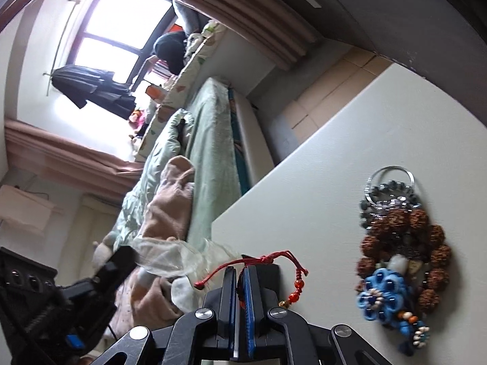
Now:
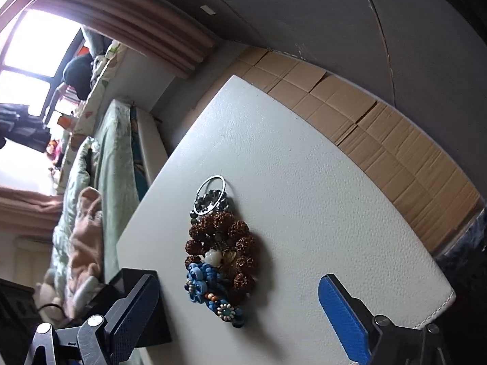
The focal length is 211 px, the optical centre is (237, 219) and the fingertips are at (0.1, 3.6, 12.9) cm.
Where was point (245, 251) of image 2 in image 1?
[445, 262]
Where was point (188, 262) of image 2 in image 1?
[365, 265]
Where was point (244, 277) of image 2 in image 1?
[435, 294]
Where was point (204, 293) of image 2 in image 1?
[399, 310]
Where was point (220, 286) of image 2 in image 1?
[411, 303]
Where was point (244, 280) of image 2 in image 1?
[435, 298]
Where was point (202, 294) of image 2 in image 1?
[396, 312]
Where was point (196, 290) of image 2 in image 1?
[385, 306]
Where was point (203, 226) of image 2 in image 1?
[395, 223]
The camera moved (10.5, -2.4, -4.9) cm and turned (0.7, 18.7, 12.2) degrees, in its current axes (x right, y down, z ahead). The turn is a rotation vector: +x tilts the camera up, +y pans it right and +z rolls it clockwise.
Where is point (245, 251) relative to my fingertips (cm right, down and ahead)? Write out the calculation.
In image 1: (445, 262)
Lens distortion: too large to triangulate
Depth by eye ~ 18.3 cm
Right of the camera = (x - centre x) * depth / focal length = (245 - 237) * 18.3 / 211 = 0.7 cm
Down from the camera = (y - centre y) * depth / focal length = (251 - 219) * 18.3 / 211 = 2.8 cm
Offset = (right, down, depth) - fingertips = (0.7, 2.8, 18.3) - (0.1, 3.6, 12.9) = (0.6, -0.8, 5.4) cm
If I closed now, would that point be between the fingertips? no
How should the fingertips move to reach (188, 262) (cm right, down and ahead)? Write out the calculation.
In image 1: (365, 265)
Lens distortion: too large to triangulate
Depth by eye ~ 21.2 cm
Right of the camera ~ -5.1 cm
Down from the camera ~ 4.5 cm
Offset = (right, down, depth) - fingertips = (-5.1, 4.5, 21.2) - (0.1, 3.6, 12.9) = (-5.2, 0.9, 8.3) cm
If I closed now, would that point be between the fingertips? no
